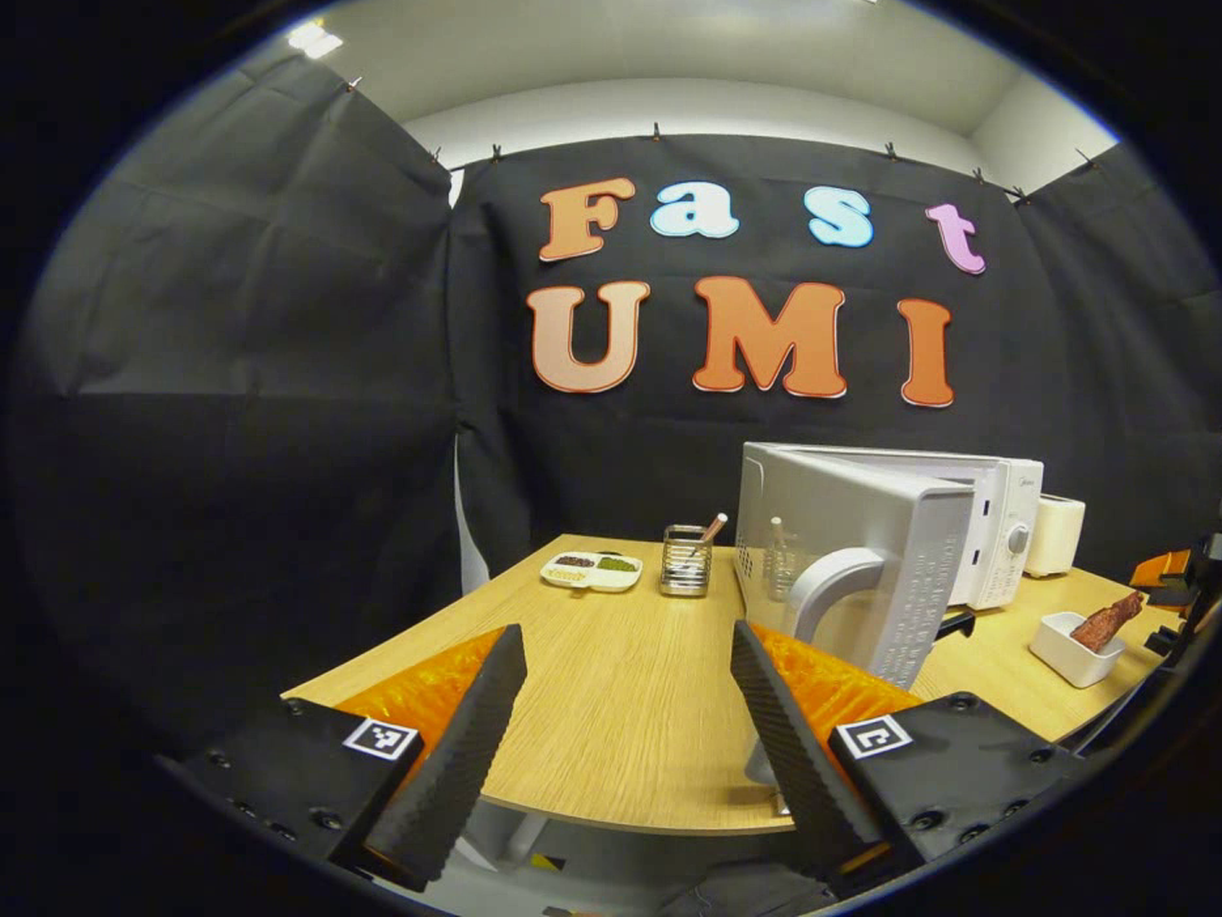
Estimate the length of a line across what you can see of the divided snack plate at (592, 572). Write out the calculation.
Actual size ≈ 17.1 cm
Edges: (541, 569), (641, 574)
Apparent size = √((641 - 541)² + (574 - 569)²) = 100 px
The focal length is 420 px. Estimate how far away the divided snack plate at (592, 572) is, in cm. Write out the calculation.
Distance = focal length × actual size / apparent size = 420 × 17.1 / 100 = 71.8 cm
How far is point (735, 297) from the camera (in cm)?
92.5
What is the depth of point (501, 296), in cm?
109.4
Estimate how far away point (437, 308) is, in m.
0.99
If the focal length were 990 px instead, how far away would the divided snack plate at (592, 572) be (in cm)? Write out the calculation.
Distance = focal length × actual size / apparent size = 990 × 17.1 / 100 = 169.3 cm
